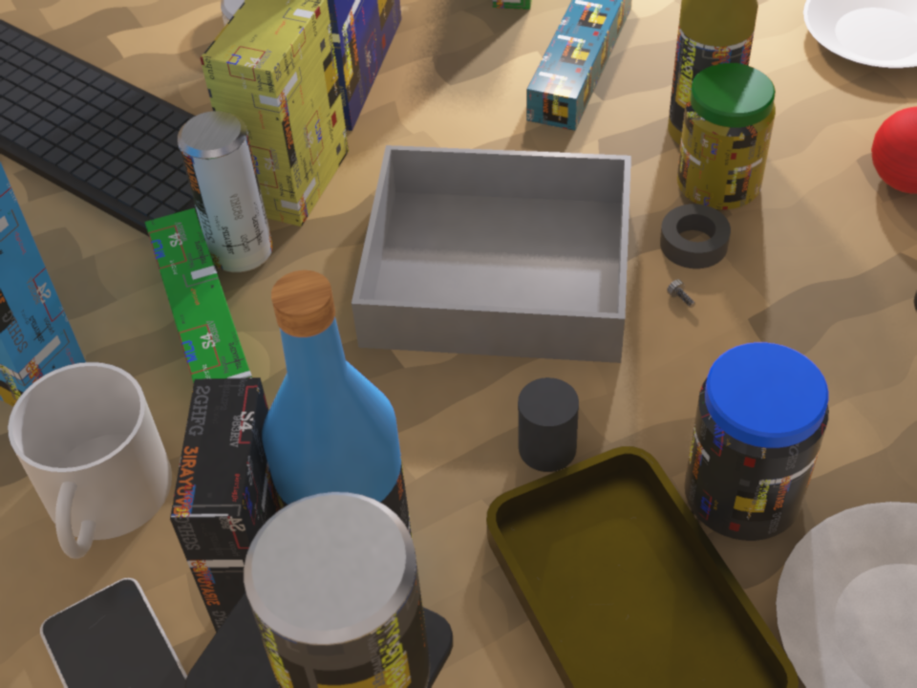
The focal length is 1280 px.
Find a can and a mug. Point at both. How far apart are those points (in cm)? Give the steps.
Can: pixel (225, 190), depth: about 98.3 cm
Mug: pixel (83, 434), depth: about 94.3 cm
Difference across the image: about 20.9 cm
Depth difference = 98.3 - 94.3 = 4.0 cm
Straight-line distance = sqrt(difference across the image^2 + depth difference^2) = sqrt(20.9^2 + 4.0^2) = 21.3 cm
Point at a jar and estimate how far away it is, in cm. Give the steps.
Pixel: (756, 440)
Edge pixels: (694, 424), (815, 458)
Apparent size = sqrt((815 - 694)^2 + (458 - 424)^2) = 126 px
Real size: about 7.8 cm
Distance from the camera = focal length * real size / apparent size = 1280 * 7.8 / 126 = 79.2 cm
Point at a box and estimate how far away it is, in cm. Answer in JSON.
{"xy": [282, 98], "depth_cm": 99.0}
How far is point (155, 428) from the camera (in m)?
0.893
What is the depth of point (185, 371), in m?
0.993
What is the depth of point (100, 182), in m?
1.110
